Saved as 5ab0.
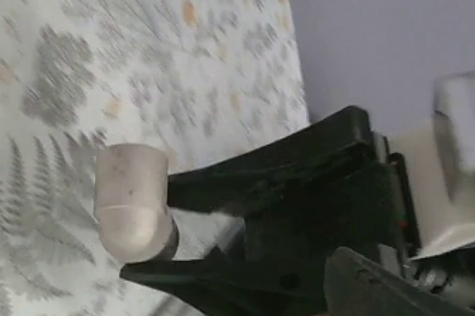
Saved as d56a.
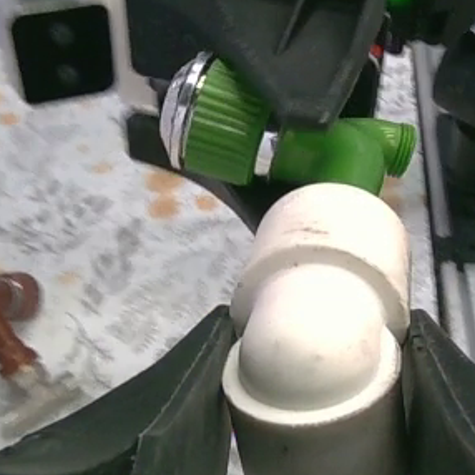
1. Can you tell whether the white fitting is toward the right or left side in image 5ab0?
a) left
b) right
a)
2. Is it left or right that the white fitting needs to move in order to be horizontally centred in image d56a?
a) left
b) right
a)
